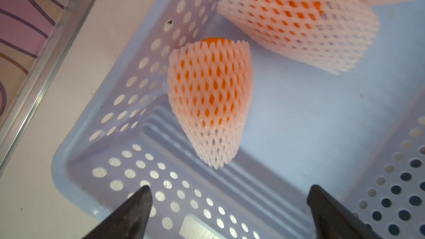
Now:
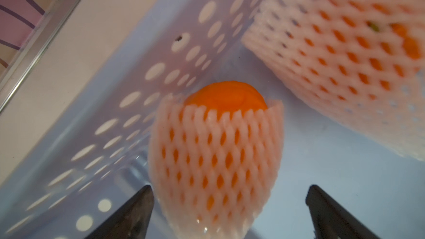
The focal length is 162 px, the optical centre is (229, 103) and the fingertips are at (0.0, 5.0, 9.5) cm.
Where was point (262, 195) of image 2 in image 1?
[240, 95]
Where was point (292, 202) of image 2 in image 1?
[270, 123]
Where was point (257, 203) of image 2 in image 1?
[240, 101]
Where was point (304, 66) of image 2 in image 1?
[256, 14]
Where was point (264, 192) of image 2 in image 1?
[243, 93]
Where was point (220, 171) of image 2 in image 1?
[214, 78]
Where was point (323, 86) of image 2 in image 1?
[269, 25]
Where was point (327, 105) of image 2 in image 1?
[275, 39]
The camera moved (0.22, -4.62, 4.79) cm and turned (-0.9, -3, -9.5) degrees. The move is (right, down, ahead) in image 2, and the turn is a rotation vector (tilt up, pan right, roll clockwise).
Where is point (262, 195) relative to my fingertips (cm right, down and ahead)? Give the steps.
Match in image 1: (240, 95)
Lens distortion: small
Without the rotation = (240, 95) rotated by (0.9, 3, 9.5) degrees = (250, 95)
Parallax in y = 95 − 195 = -100 px
Pixels from centre = 95 − 103 = -8 px
Depth = (focal length × move down − pixels from centre × move ahead) ÷ parallax = (162 × (-4.62) − (-8) × 4.79) ÷ (-100) = (-748.44 − (-38.32)) ÷ (-100) = -710.12 ÷ (-100) = 7.1 cm
Right of the camera ≈ 1.4 cm
Down from the camera ≈ 3.8 cm
From the fingertips = (right, down, depth) − fingertips = (1.4, 3.8, 7.1) − (0.0, 5.0, 9.5) = (1.4, -1.2, -2.4) cm
Is that point where the fingertips would close? no
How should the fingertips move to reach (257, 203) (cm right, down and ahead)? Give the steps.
Match in image 1: (240, 101)
Lens distortion: small
Without the rotation = (240, 101) rotated by (0.9, 3, 9.5) degrees = (249, 101)
Parallax in y = 101 − 203 = -102 px
Pixels from centre = 101 − 103 = -2 px
Depth = (focal length × move down − pixels from centre × move ahead) ÷ parallax = (162 × (-4.62) − (-2) × 4.79) ÷ (-102) = (-748.44 − (-9.58)) ÷ (-102) = -738.86 ÷ (-102) = 7.2 cm
Right of the camera ≈ 1.2 cm
Down from the camera ≈ 4.2 cm
From the fingertips = (right, down, depth) − fingertips = (1.2, 4.2, 7.2) − (0.0, 5.0, 9.5) = (1.2, -0.8, -2.3) cm
Is that point where the fingertips would close? maybe
